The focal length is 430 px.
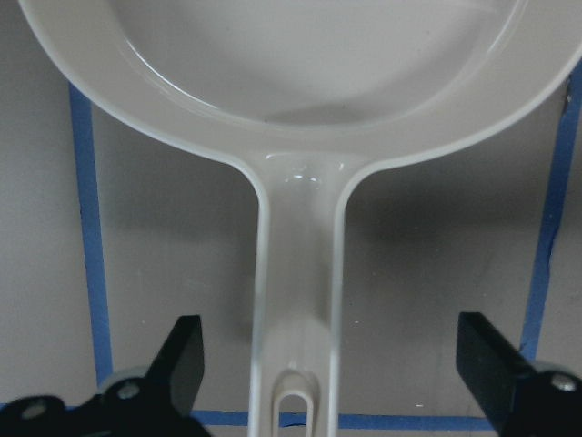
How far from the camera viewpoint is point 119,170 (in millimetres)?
212

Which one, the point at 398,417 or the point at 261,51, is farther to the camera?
the point at 398,417

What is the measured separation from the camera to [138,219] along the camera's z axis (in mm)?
218

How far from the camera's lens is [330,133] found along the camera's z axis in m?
0.20

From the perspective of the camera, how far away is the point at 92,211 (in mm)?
217

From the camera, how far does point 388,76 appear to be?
20.0 centimetres

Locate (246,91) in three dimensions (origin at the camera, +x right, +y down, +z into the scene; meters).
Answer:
(-0.024, -0.059, 0.201)

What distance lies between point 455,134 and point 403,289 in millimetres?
94

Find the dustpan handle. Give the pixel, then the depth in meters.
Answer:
(296, 299), 0.168 meters

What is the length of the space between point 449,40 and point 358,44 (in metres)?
0.04

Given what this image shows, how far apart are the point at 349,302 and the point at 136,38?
6.56 inches

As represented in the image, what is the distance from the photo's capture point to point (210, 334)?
0.23 metres

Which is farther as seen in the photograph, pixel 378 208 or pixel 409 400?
pixel 409 400

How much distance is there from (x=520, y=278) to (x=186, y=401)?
0.19 metres

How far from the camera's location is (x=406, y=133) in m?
0.19

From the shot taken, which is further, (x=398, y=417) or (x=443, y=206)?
(x=398, y=417)

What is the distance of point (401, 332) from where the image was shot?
23.3 cm

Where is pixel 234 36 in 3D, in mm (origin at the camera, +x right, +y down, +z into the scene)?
(-29, -83, 195)
